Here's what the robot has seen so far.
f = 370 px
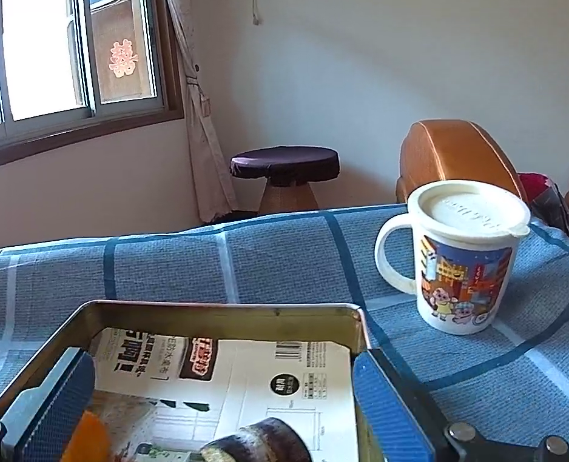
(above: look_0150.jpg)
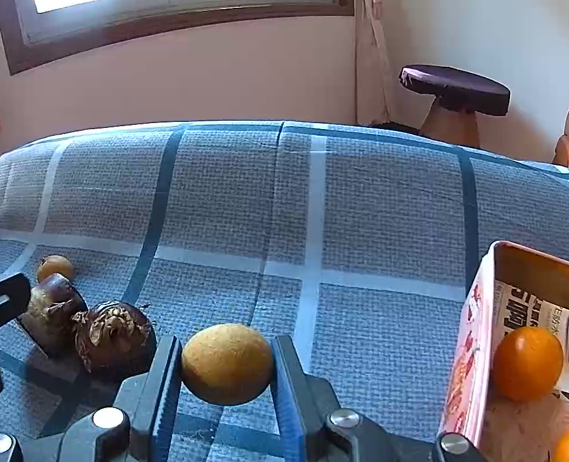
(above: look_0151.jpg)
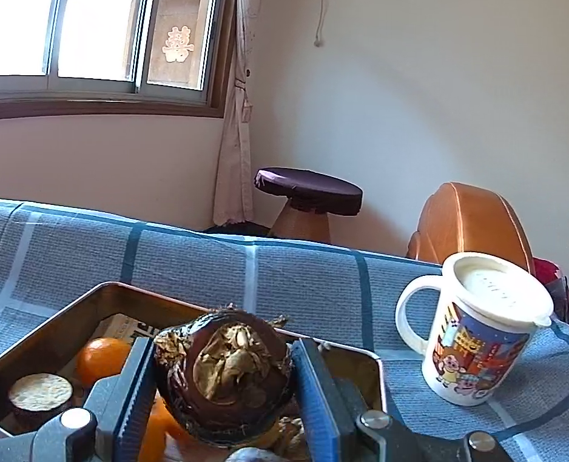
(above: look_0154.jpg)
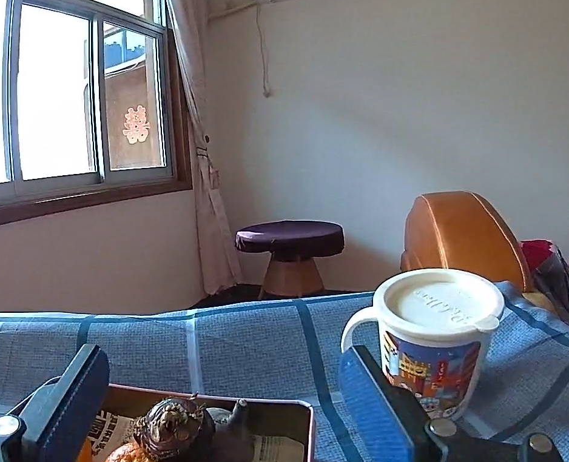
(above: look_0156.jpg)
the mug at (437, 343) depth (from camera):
0.21 m
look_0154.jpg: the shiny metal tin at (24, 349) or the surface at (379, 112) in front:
the shiny metal tin at (24, 349)
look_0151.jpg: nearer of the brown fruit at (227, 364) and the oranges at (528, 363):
the brown fruit
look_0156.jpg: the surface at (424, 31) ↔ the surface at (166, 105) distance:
1.72 m
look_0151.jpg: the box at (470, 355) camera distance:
0.14 m
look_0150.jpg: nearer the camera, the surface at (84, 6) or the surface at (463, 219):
the surface at (463, 219)
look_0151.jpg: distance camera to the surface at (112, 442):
0.06 m
